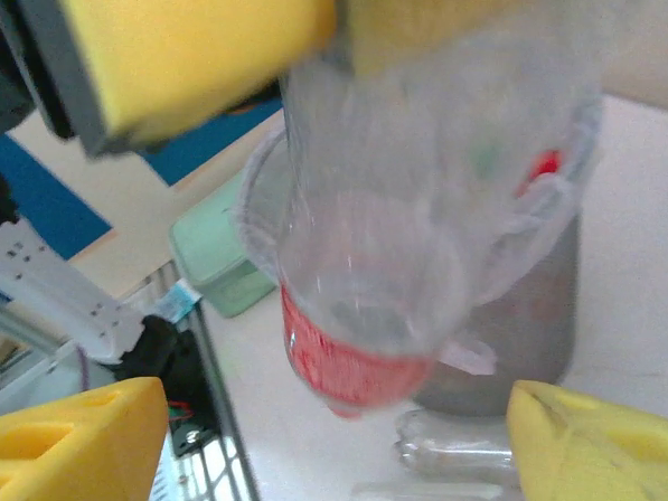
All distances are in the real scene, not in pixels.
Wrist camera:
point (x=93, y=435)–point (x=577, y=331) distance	48.8 cm
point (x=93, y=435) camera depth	6.8 cm
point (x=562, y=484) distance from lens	7.4 cm
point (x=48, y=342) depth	78.3 cm
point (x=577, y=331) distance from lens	45.6 cm
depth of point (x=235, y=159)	81.8 cm
